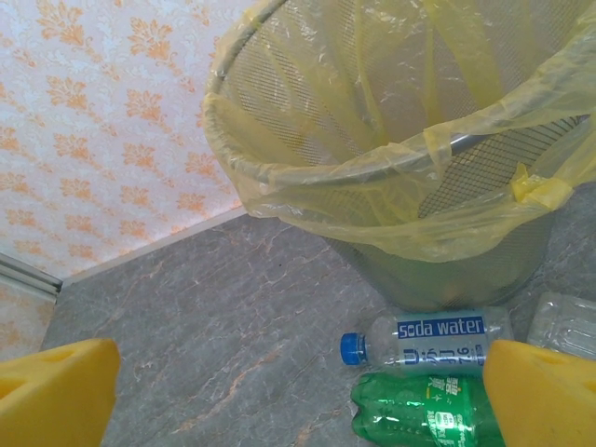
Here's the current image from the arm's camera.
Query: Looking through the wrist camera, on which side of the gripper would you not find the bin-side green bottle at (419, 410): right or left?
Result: Left
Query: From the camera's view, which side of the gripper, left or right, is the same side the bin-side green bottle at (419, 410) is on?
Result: Right
